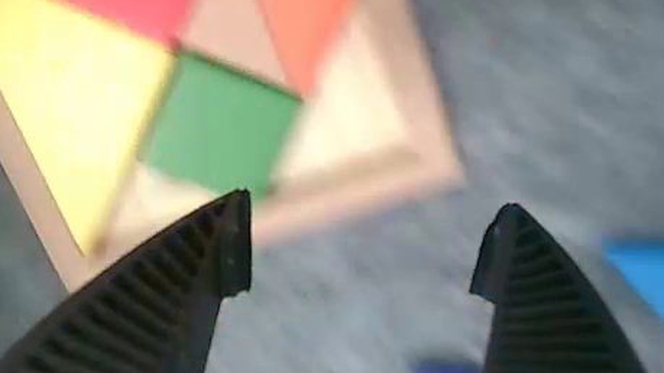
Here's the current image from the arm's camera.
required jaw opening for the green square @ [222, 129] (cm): 3.6
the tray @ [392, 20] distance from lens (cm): 16.9
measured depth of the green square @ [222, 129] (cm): 18.1
